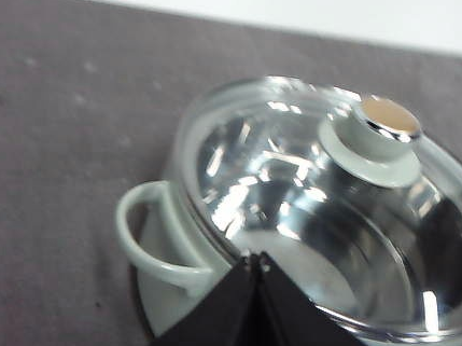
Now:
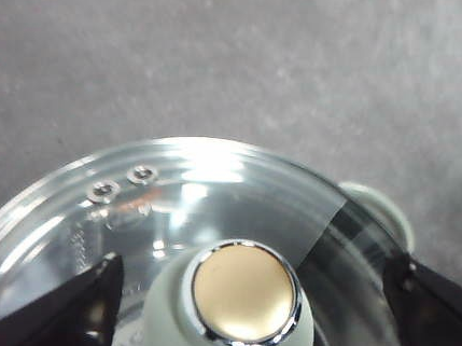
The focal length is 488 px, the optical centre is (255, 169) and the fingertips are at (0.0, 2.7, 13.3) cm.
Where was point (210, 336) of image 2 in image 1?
[373, 126]
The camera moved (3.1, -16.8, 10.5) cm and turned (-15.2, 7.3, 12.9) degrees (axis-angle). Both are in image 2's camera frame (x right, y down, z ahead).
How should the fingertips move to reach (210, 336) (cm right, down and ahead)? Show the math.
Match in image 1: (373, 126)
Lens distortion: small
With the camera's turn undone = (373, 126) rotated by (15.2, -7.3, -12.9) degrees = (287, -28)
Shift in y = -28 − 336 = -364 px
Pixels from centre = -28 − 169 = -197 px
Depth = (focal length × move down − pixels from centre × move ahead) / shift = (488 × (-16.8) − (-197) × 10.5) / (-364) = (-8198.4 − (-2068.5)) / (-364) = -6129.9 / (-364) = 16.8 cm
Right of the camera = (x − centre x) × depth / focal length = (210 − 255) × 16.8 / 488 = -1.5 cm
Down from the camera = (y − centre y) × depth / focal length = (336 − 169) × 16.8 / 488 = 5.7 cm
From the fingertips = (right, down, depth) − fingertips = (-1.5, 5.7, 16.8) − (0.0, 2.7, 13.3) = (-1.5, 3.0, 3.5) cm
Would closing now pinch that exact spot? no
